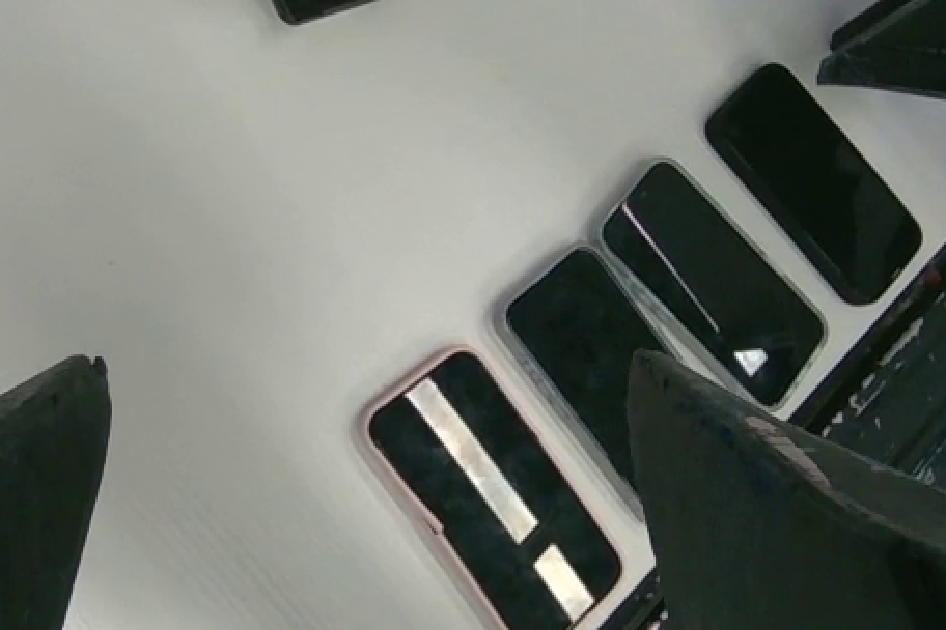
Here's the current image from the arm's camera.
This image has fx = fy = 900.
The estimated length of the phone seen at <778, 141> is 0.15 m.
